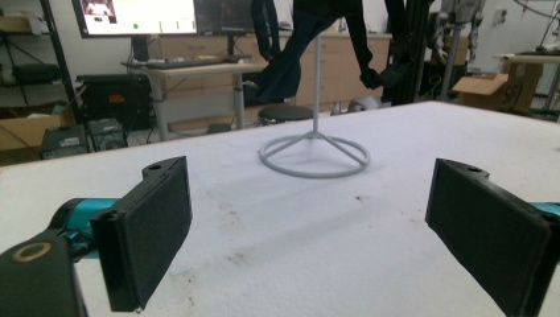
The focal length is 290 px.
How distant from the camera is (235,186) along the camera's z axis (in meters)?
0.285

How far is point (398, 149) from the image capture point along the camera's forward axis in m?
0.383

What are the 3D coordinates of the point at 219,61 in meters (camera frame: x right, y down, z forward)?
(-0.339, -0.546, 1.611)

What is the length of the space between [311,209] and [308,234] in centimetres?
3.5

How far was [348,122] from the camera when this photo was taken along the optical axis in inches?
20.08

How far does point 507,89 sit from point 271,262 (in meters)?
2.423

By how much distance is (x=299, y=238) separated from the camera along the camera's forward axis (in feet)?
0.694

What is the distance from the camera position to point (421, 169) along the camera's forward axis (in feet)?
1.063

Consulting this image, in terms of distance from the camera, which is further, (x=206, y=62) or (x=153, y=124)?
(x=153, y=124)

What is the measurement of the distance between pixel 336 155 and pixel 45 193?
0.311 metres

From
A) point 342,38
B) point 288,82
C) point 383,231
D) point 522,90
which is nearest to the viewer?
point 383,231

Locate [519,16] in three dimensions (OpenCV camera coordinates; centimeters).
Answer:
(266.7, -158.1, 317.3)

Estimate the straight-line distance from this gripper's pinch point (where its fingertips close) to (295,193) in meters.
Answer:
0.163

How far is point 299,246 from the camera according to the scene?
0.203 m

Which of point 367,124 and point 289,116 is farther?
point 289,116

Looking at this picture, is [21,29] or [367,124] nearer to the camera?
[367,124]

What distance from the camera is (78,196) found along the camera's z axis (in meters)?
0.267

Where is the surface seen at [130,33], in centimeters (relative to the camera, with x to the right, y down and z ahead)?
(-75.4, -62.7, 143.1)

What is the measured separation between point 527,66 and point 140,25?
2481 mm

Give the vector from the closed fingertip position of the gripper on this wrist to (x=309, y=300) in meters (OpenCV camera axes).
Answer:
(0.007, 0.073, 0.047)

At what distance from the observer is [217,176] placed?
0.307m

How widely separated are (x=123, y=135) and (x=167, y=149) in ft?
4.214

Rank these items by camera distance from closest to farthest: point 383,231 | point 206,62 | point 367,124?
point 383,231 < point 367,124 < point 206,62

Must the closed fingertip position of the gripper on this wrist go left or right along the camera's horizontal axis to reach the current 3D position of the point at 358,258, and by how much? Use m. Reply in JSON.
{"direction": "right", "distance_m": 0.043}

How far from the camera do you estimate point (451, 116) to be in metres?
0.548

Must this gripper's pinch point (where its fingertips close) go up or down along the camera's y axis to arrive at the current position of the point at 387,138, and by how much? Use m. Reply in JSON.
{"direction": "up", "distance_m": 0.038}

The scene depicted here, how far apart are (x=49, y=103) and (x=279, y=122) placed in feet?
5.999
